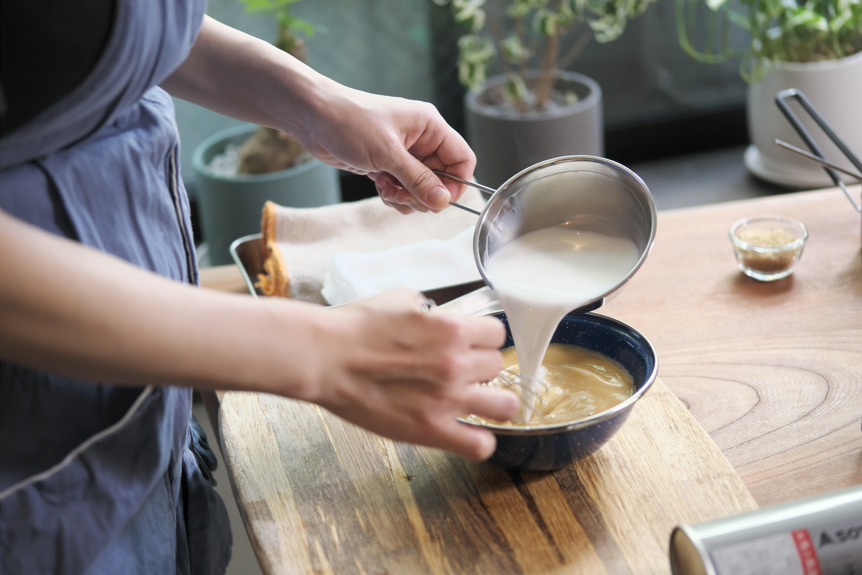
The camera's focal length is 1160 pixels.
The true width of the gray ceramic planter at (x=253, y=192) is 19 cm.
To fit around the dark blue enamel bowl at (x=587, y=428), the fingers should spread 13 cm.
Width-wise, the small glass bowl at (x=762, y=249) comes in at 7 cm.
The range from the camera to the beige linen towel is 117 cm.
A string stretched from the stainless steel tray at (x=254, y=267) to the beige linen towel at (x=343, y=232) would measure 10 cm.
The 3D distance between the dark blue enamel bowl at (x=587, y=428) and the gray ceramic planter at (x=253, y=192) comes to 84 cm.
